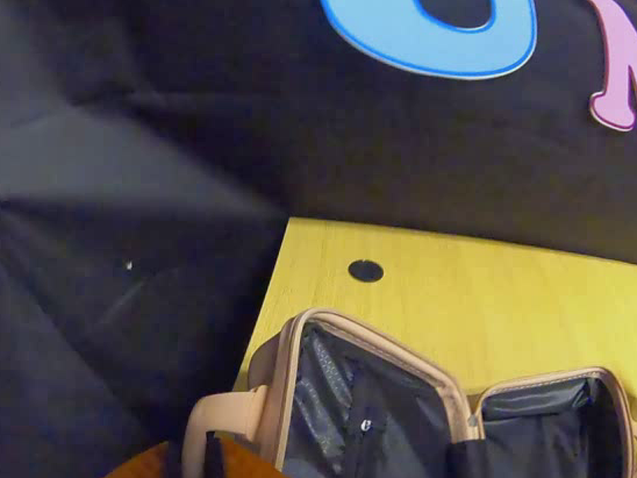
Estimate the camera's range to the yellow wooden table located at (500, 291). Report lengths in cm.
56.9 cm
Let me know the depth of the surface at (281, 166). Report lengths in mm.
565 mm
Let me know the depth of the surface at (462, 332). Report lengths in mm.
504 mm
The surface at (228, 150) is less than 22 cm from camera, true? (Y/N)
N
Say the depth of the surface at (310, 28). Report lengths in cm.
37.7 cm
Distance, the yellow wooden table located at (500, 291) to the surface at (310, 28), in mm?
507 mm
